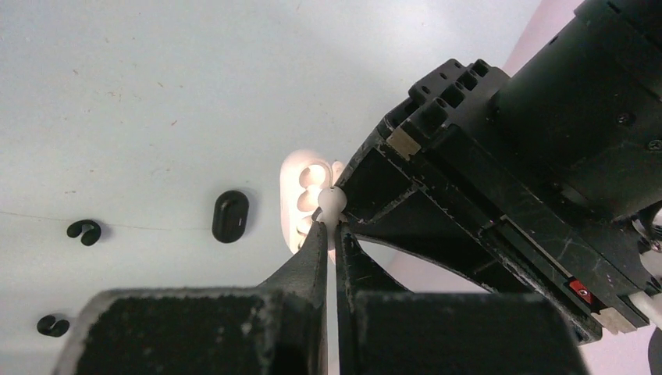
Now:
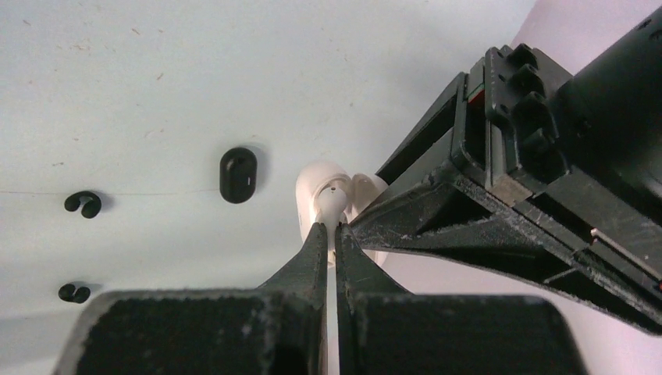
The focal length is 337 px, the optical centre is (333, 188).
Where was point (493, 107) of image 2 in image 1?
moved
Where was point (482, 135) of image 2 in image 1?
moved
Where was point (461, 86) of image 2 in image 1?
moved
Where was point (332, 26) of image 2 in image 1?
[322, 93]
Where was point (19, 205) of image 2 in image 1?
[25, 229]
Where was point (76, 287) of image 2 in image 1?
[56, 319]
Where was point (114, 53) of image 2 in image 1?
[139, 101]
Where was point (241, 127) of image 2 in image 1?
[238, 173]
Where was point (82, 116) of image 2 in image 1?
[101, 150]
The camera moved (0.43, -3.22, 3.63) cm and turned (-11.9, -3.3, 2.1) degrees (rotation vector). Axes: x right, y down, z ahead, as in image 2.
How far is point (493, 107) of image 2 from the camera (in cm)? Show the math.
Match in image 1: it moved, so can't triangulate
Depth by eye: about 9.2 cm
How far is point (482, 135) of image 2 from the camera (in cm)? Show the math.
Match in image 1: it moved, so can't triangulate
Depth by eye: about 10.3 cm
